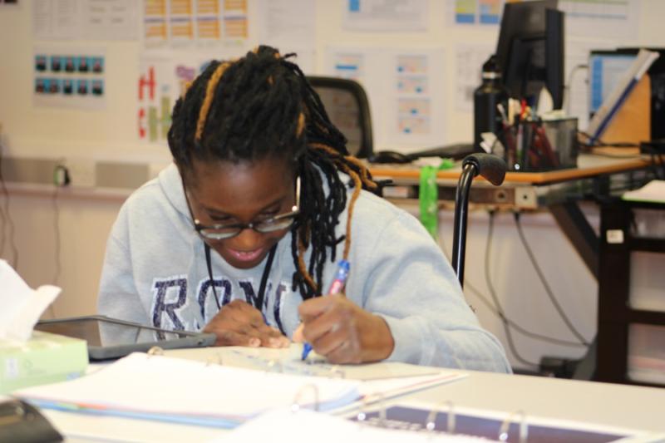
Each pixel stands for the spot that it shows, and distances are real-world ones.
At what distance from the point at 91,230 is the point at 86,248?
84 mm

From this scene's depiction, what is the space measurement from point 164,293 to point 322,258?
26cm

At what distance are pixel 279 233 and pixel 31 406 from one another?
0.60 metres

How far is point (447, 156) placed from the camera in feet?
10.5

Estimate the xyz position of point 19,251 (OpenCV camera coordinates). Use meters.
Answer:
(-1.34, 0.13, 4.75)

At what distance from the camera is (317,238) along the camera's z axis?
1660 millimetres

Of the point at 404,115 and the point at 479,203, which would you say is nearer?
the point at 479,203

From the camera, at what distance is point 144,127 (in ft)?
14.4

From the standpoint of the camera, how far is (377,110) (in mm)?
4016

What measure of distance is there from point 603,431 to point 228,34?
133 inches

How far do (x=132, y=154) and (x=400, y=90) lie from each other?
1.13 meters

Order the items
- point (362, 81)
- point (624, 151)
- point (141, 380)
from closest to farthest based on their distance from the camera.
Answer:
point (141, 380), point (624, 151), point (362, 81)

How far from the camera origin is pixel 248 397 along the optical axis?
3.62 feet

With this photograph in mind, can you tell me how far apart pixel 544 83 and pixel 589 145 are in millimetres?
249

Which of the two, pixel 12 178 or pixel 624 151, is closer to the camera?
pixel 624 151

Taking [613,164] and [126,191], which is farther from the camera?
[126,191]

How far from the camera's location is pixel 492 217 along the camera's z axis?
3.85m

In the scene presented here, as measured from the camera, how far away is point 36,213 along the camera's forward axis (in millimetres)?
4652

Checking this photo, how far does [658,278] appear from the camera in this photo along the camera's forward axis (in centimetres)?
298

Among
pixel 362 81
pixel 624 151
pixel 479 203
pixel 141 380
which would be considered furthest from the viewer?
pixel 362 81

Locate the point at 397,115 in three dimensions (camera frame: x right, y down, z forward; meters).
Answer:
(0.23, -0.38, 3.98)

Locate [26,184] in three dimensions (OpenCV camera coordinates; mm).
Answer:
(-1262, -154, 4578)

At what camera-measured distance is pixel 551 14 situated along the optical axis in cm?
331
